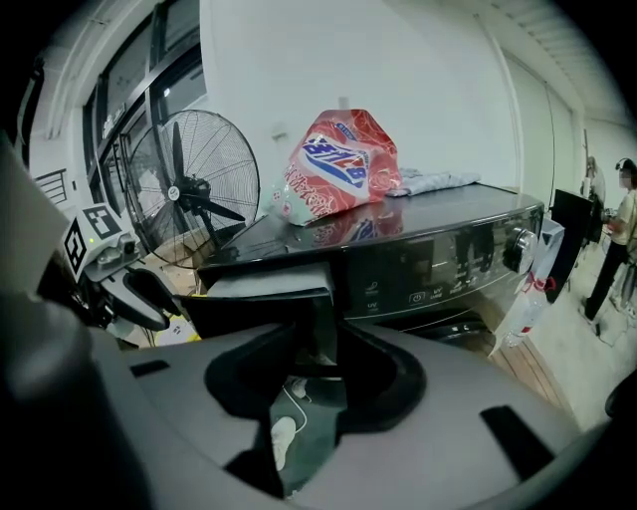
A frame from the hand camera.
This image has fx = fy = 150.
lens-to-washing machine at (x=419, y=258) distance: 13.1cm
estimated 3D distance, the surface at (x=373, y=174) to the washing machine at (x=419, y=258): 19.6cm
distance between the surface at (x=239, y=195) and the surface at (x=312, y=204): 56.6cm
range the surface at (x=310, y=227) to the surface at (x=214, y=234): 77.3cm
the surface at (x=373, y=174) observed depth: 25.6cm
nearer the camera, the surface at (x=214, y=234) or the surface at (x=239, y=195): the surface at (x=239, y=195)
